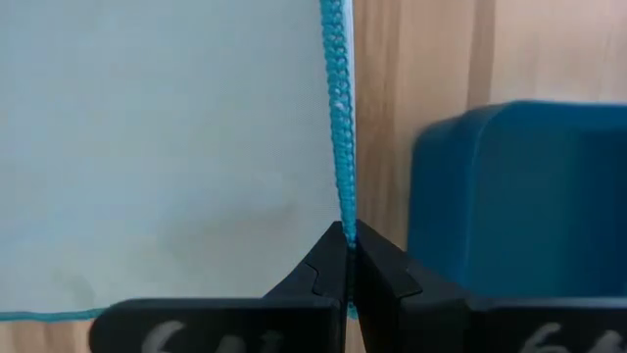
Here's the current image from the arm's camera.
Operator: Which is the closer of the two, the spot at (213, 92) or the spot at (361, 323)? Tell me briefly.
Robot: The spot at (361, 323) is closer.
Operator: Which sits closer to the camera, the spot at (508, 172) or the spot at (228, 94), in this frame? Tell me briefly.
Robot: The spot at (228, 94) is closest.
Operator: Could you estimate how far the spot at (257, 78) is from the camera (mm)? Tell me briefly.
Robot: Around 162 millimetres.
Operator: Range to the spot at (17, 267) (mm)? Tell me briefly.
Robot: About 162 millimetres from the camera.
